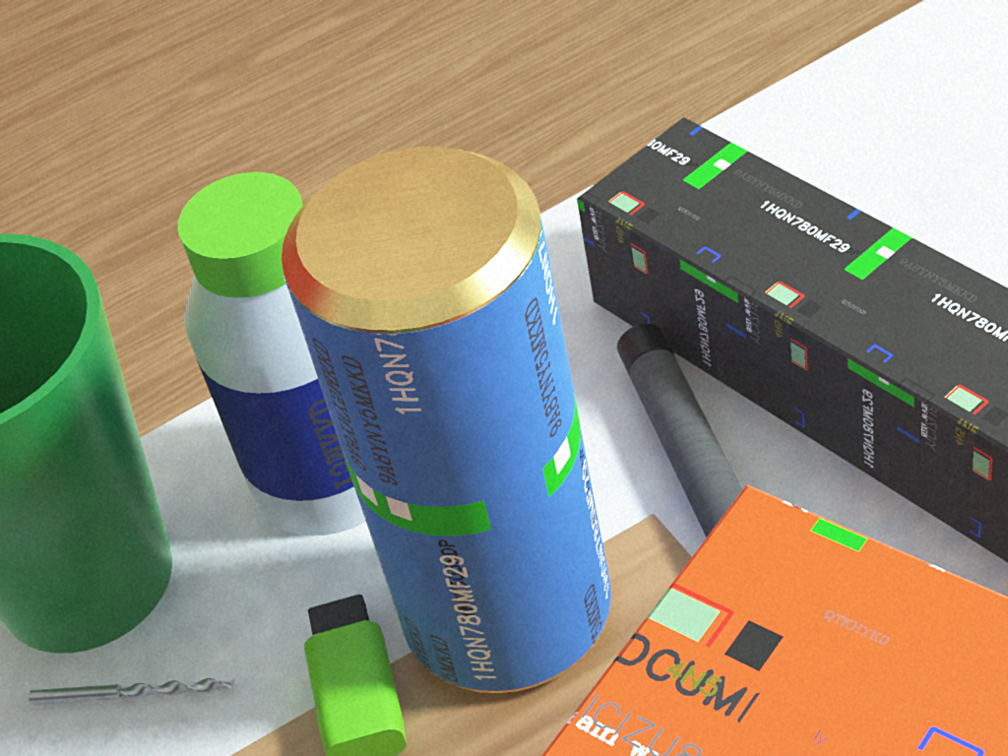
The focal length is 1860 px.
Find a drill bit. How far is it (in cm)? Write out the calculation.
Position in the image: (118, 691)
Edge pixels: (28, 697), (233, 683)
Span in pixels = √((233 − 28)² + (697 − 683)²) = 205 px
True span ≈ 5.3 cm
Depth = focal length × true span ÷ span in pixels = 1860 × 5.3 ÷ 205 = 48.1 cm
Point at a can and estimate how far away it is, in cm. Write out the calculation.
Position in the image: (455, 409)
Edge pixels: (345, 457), (572, 382)
Span in pixels = √((572 − 345)² + (457 − 382)²) = 239 px
True span ≈ 5.1 cm
Depth = focal length × true span ÷ span in pixels = 1860 × 5.1 ÷ 239 = 39.7 cm
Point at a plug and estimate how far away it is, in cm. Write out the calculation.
Position in the image: (352, 681)
Edge pixels: (312, 689), (391, 671)
Span in pixels = √((391 − 312)² + (689 − 671)²) = 81 px
True span ≈ 1.9 cm
Depth = focal length × true span ÷ span in pixels = 1860 × 1.9 ÷ 81 = 43.6 cm
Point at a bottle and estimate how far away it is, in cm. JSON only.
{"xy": [263, 355], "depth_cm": 44.7}
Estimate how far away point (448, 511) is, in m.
0.396
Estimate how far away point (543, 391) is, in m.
0.386
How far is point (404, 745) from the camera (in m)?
0.442
